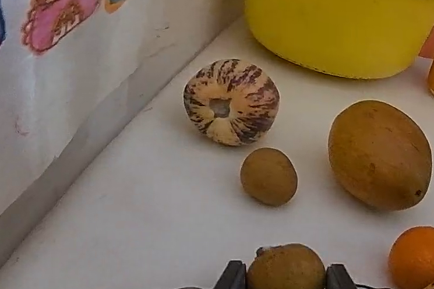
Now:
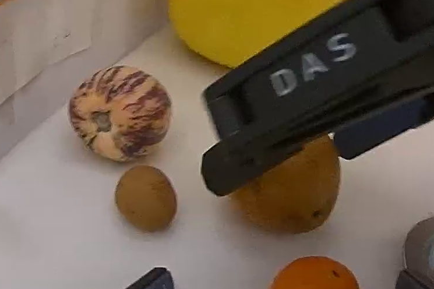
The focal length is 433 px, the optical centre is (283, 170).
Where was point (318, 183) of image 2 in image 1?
[419, 167]
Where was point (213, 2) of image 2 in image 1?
[298, 6]
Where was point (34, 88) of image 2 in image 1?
[144, 74]
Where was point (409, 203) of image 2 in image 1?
out of view
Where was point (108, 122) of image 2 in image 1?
[226, 108]
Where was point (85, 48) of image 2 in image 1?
[178, 41]
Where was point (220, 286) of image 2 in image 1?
[342, 252]
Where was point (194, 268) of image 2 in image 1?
[318, 237]
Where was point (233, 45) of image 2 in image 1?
[312, 47]
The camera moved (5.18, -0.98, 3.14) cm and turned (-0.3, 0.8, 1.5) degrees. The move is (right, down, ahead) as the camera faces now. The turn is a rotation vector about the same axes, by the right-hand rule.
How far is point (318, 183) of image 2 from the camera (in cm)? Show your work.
Match in image 1: (419, 167)
Lens distortion: too large to triangulate
Depth by eye: about 18.3 cm
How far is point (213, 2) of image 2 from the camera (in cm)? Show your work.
Match in image 1: (298, 6)
Lens distortion: too large to triangulate
Depth by eye: about 28.0 cm
